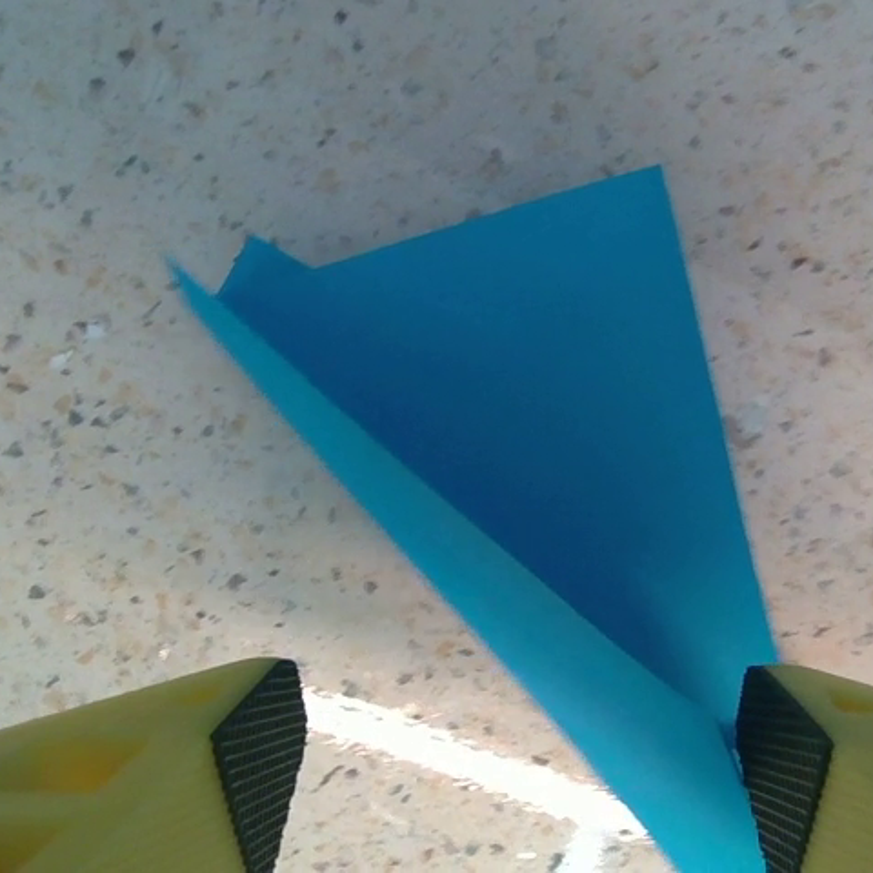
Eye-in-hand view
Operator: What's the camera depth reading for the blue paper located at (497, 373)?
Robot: 12.9 cm
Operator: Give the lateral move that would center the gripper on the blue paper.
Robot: left by 0.5 cm
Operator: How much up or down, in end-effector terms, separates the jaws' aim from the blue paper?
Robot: up by 2.4 cm
